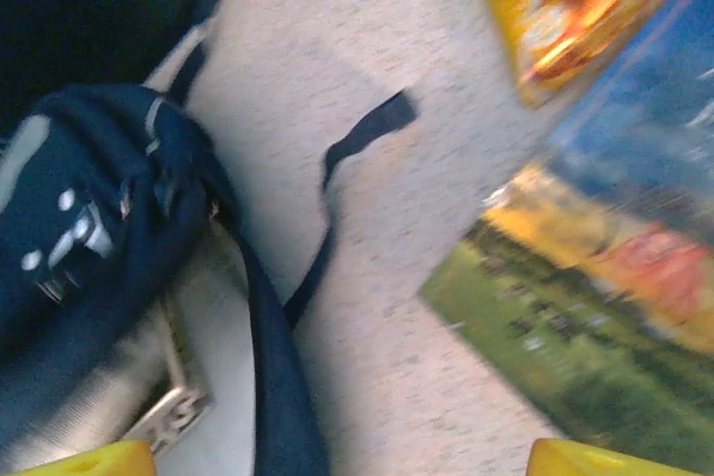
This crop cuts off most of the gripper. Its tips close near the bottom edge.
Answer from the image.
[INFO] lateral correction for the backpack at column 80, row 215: Left: 17.2 cm.
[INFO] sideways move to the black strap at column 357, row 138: Right: 1.4 cm.
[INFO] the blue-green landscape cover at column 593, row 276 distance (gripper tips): 16.1 cm.
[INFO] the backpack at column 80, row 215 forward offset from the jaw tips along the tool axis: 23.3 cm.
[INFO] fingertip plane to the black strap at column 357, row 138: 26.4 cm.
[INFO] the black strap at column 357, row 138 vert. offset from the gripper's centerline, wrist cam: Up: 2.5 cm.
